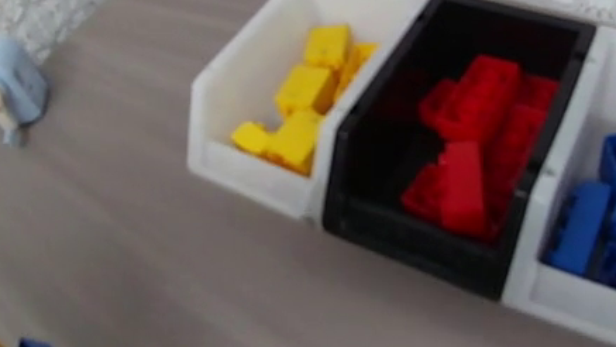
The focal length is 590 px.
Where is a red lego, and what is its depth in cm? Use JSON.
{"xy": [463, 169], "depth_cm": 33.7}
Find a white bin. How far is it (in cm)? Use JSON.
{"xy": [231, 92], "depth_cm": 42.7}
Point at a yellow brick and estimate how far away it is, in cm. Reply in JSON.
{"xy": [329, 41], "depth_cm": 47.1}
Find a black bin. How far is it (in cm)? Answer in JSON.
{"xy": [384, 145], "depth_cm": 38.4}
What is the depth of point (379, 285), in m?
0.36
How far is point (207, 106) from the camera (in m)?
0.41
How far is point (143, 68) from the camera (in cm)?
56.2
